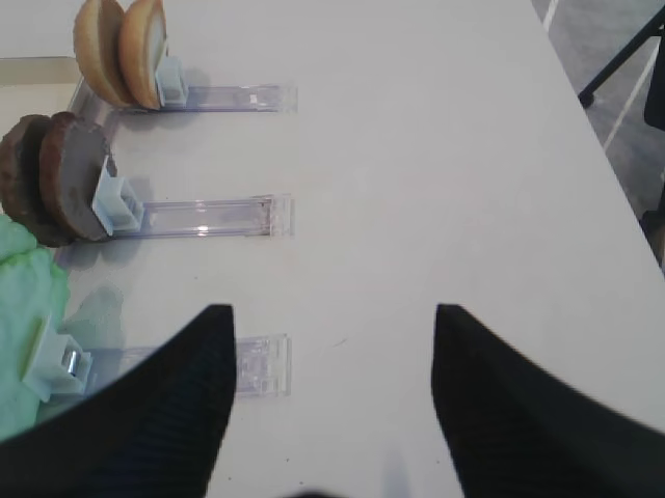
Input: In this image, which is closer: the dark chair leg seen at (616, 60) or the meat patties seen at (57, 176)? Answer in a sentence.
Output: The meat patties are closer.
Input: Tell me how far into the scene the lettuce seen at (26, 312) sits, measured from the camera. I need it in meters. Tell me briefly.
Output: Approximately 0.286 m.
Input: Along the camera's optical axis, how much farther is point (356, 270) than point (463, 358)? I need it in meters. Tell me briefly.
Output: Estimated 0.280 m.
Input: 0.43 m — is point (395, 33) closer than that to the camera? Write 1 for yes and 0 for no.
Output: 0
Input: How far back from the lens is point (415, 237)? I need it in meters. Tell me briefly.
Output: 0.395 m, roughly.
